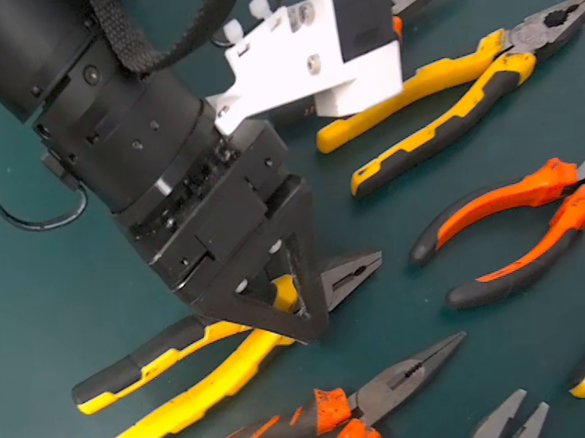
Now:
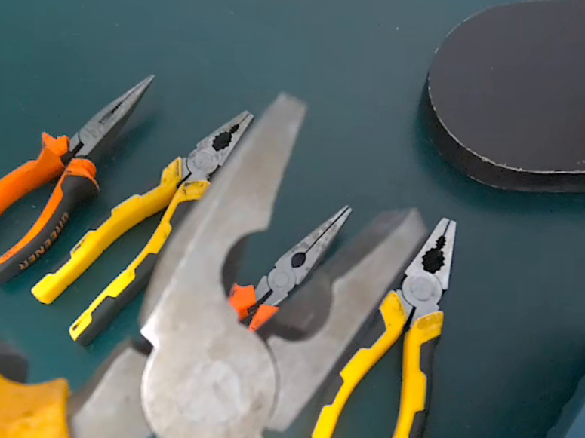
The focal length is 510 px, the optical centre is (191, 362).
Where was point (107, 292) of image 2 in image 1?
[400, 146]
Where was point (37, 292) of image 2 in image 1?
[322, 135]
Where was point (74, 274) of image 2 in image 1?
[365, 124]
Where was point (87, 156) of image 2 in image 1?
[399, 16]
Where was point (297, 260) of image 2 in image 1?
out of view
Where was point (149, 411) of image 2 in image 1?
moved
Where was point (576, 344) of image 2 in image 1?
out of view
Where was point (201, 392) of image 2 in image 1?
moved
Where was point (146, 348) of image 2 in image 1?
moved
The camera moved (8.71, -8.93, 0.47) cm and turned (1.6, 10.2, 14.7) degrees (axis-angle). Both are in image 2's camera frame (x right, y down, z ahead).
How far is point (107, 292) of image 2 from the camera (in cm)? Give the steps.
In image 1: (400, 146)
Lens distortion: small, but non-square pixels can throw off triangulation
Estimated depth ≈ 31.3 cm
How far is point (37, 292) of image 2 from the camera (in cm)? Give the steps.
In image 1: (322, 135)
Lens distortion: small, but non-square pixels can throw off triangulation
Estimated depth ≈ 32.3 cm
